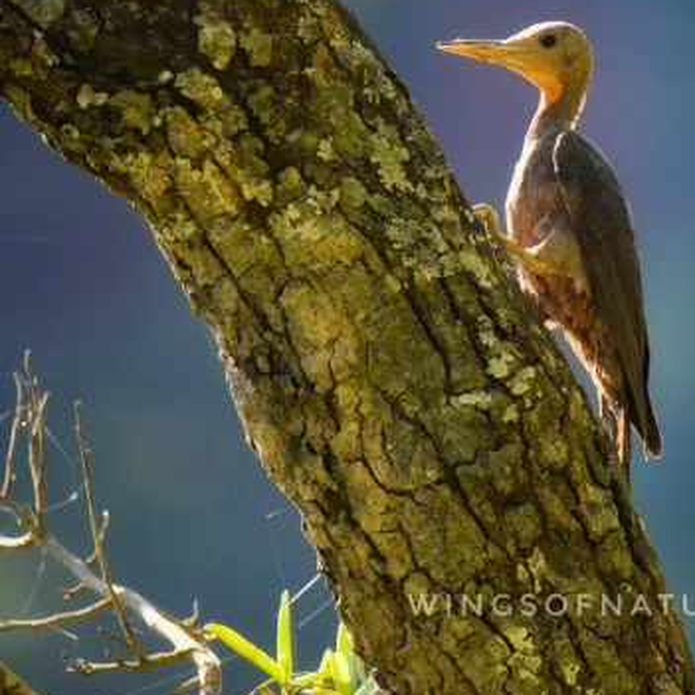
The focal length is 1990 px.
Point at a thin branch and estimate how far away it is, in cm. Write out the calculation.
Position in the image: (99, 537)
Edges: (76, 402), (137, 658)
Size in pixels = √((137 − 76)² + (658 − 402)²) = 263 px
True size ≈ 19.2 cm
Distance = focal length × true size ÷ size in pixels = 1990 × 19.2 ÷ 263 = 145.3 cm
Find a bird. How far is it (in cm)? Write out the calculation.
Position in the image: (573, 228)
Edges: (521, 30), (628, 482)
Size in pixels = √((628 − 521)² + (482 − 30)²) = 464 px
True size ≈ 42.2 cm
Distance = focal length × true size ÷ size in pixels = 1990 × 42.2 ÷ 464 = 181.0 cm
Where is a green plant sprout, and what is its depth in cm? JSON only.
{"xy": [282, 690], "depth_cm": 149.0}
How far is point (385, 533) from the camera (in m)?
1.220
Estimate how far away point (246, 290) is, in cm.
121.4
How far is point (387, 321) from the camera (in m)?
1.218
